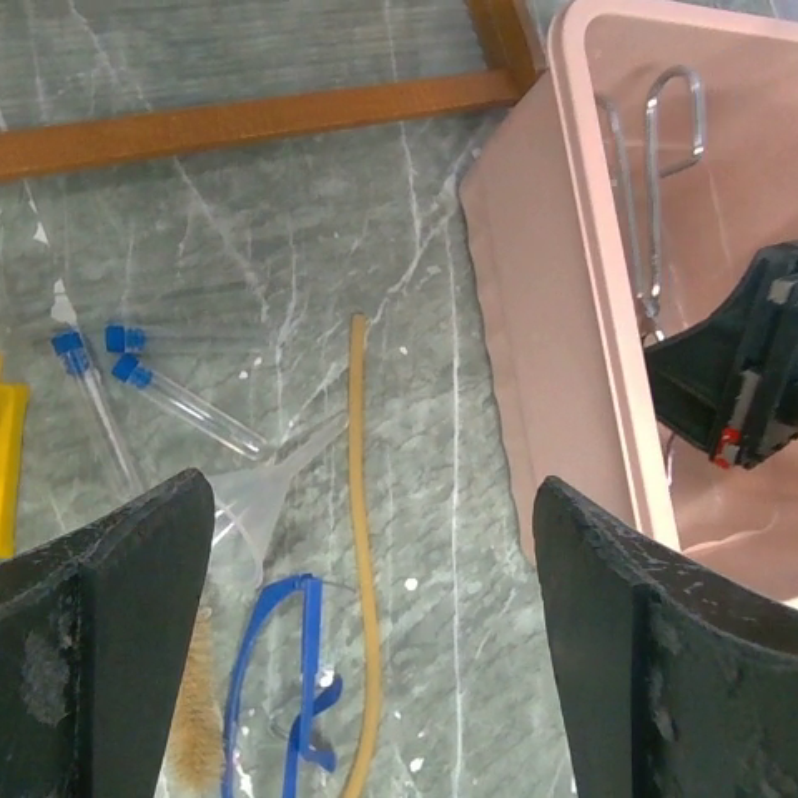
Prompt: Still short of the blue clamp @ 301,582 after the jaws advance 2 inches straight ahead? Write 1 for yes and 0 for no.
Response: 1

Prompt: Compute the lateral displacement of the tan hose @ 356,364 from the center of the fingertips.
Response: My estimate is 0.8 inches to the left.

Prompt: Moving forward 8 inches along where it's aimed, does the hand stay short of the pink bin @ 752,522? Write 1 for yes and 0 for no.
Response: 0

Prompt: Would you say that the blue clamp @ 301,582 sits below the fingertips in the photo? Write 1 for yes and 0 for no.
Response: 1.

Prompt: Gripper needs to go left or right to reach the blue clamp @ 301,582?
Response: Should be left.

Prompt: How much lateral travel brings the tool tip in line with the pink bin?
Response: Should be 9.1 inches to the right.

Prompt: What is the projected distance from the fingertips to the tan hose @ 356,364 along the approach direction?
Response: About 7.4 inches.

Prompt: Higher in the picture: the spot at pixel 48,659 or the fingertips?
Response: The fingertips are higher in the picture.

